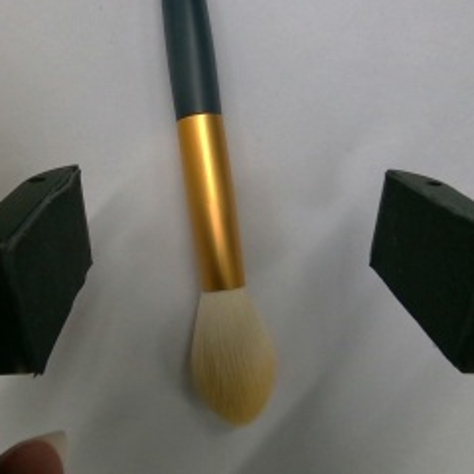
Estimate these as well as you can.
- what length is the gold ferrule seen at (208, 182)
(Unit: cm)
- Roughly 4.7 cm
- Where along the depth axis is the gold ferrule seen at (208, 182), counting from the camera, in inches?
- Roughly 4.5 in
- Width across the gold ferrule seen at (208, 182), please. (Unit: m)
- Roughly 0.012 m
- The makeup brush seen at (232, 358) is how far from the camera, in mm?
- Roughly 109 mm
